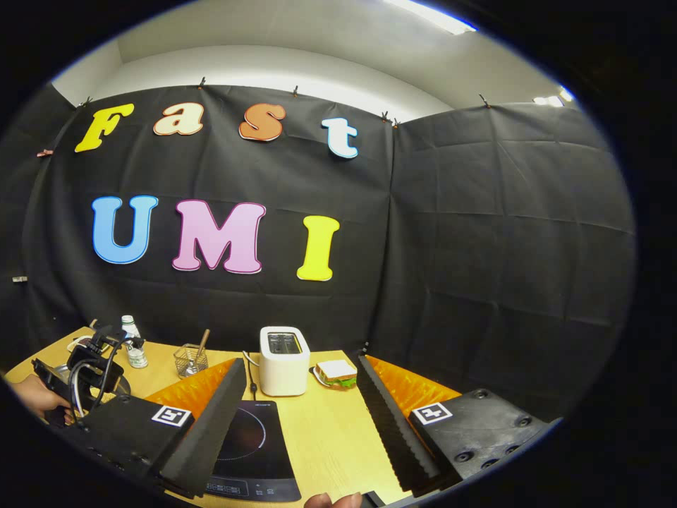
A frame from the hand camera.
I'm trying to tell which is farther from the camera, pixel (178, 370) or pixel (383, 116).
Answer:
pixel (383, 116)
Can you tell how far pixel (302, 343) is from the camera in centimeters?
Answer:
56.6
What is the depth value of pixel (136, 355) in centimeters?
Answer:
41.5
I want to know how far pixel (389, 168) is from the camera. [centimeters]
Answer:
120.3
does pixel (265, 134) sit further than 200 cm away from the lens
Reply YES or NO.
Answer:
NO
